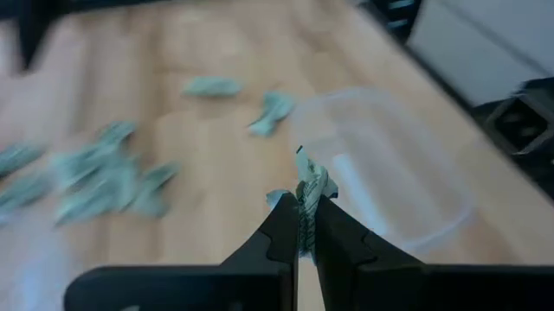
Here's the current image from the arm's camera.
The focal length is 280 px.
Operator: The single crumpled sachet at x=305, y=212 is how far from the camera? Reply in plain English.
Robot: Seen from the camera, the single crumpled sachet at x=305, y=212 lies at a depth of 9.2cm.
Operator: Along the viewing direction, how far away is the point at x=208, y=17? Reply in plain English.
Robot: The point at x=208, y=17 has a depth from the camera of 41.8cm.
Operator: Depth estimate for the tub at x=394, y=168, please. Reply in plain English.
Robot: From the viewpoint of this photo, the tub at x=394, y=168 is 25.5cm away.
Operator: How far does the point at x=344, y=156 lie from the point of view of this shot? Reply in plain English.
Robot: The depth of the point at x=344, y=156 is 26.4cm.
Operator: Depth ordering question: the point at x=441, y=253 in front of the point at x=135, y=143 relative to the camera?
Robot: Yep.
